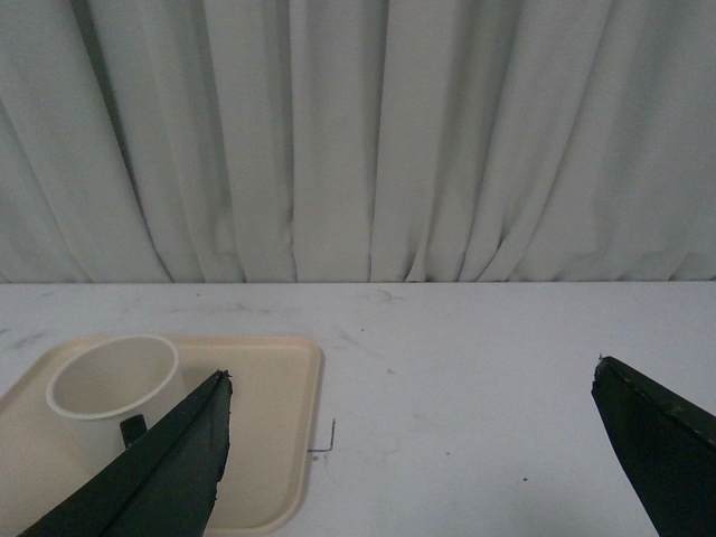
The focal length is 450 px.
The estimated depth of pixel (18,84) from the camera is 45.9 centimetres.
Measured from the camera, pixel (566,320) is 56.3 centimetres away.
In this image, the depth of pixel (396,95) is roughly 46.6 centimetres.
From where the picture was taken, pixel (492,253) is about 60.0 centimetres away.
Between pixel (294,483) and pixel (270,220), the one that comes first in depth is pixel (294,483).
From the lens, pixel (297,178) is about 51.7 centimetres away.
